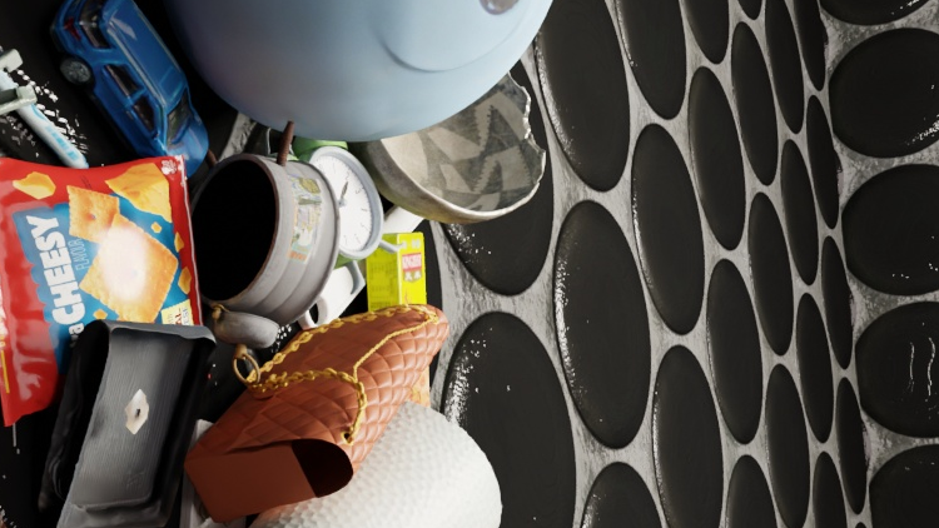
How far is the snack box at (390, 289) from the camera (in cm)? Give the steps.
Edges: (403, 232), (412, 401)
Real size ≈ 12.5 cm
Size in pixels = √((412 − 403)² + (401 − 232)²) = 169 px
Focal length ≈ 1150 px
Depth = focal length × real size ÷ size in pixels = 1150 × 12.5 ÷ 169 = 85.1 cm
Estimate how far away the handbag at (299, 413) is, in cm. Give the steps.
Edges: (211, 518), (441, 311)
Real size ≈ 18.8 cm
Size in pixels = √((441 − 211)² + (518 − 311)²) = 309 px
Depth = focal length × real size ÷ size in pixels = 1150 × 18.8 ÷ 309 = 70.0 cm
